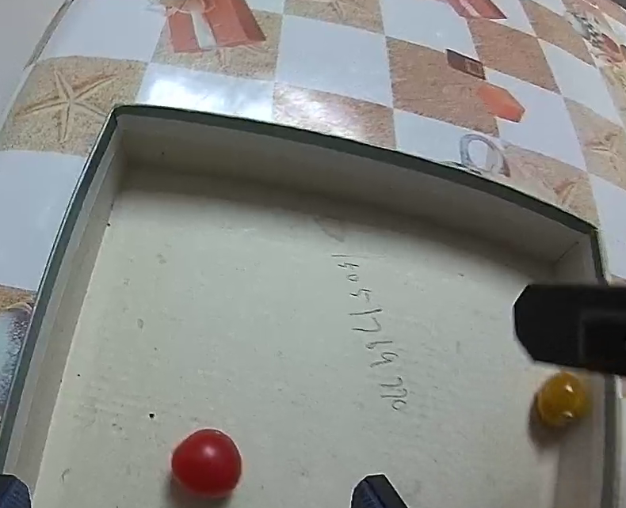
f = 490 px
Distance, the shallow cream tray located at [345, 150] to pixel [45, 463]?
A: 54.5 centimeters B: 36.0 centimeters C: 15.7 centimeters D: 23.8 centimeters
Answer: C
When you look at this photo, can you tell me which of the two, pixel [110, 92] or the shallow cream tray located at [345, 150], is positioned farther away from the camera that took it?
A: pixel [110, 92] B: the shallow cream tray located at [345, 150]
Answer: A
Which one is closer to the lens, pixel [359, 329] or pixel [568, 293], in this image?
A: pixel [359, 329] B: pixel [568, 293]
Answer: B
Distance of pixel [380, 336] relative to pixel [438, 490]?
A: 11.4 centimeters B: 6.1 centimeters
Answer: B
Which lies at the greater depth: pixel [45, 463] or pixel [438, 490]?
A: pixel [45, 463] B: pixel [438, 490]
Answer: B
